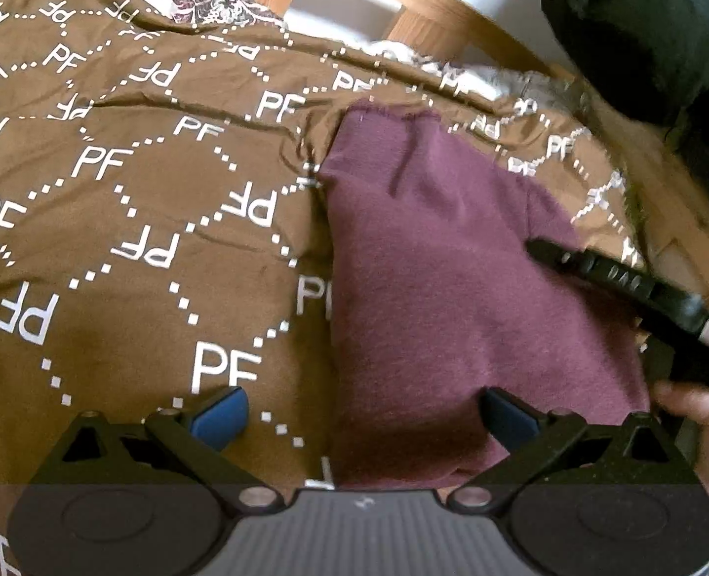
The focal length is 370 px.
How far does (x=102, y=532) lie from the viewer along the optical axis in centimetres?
3.9

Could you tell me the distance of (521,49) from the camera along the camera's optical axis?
44.8cm

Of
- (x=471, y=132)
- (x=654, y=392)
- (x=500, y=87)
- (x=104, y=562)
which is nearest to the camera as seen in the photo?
(x=104, y=562)

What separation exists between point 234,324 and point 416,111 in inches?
9.37

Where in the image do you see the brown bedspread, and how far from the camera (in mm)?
(115, 255), 145 mm

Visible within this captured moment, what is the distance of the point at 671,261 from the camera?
1.278 feet

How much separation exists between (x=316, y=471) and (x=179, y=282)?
10.4 cm

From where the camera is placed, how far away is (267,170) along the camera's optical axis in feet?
0.731

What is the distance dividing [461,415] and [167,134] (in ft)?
0.747

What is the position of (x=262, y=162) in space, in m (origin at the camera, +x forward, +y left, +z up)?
(0.224, 0.060, 0.082)

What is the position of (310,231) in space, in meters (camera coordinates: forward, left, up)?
(0.215, 0.026, 0.033)

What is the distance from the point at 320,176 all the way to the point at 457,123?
0.585 feet

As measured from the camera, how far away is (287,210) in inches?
8.48

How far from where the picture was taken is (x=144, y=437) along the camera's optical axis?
7.8 cm

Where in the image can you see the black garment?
(658, 33)

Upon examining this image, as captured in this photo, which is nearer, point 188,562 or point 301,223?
point 188,562

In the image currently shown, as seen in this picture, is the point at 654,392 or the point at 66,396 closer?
the point at 66,396

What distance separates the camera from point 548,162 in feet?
1.125

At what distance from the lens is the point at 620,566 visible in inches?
1.20
